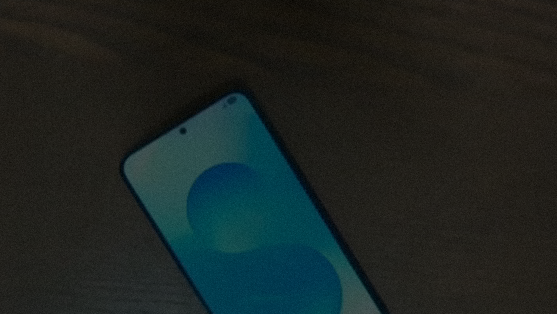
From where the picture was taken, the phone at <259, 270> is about 24.8 cm away.
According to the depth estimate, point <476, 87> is 27.7 cm from the camera.
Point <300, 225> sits 25.1 cm from the camera.
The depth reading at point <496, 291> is 26.8 cm.
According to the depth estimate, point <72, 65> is 25.7 cm from the camera.
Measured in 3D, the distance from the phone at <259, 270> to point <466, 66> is 15.3 cm.
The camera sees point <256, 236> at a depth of 24.9 cm.
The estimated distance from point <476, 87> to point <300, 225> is 12.0 cm.
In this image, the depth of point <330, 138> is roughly 26.7 cm.
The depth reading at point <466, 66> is 27.7 cm.
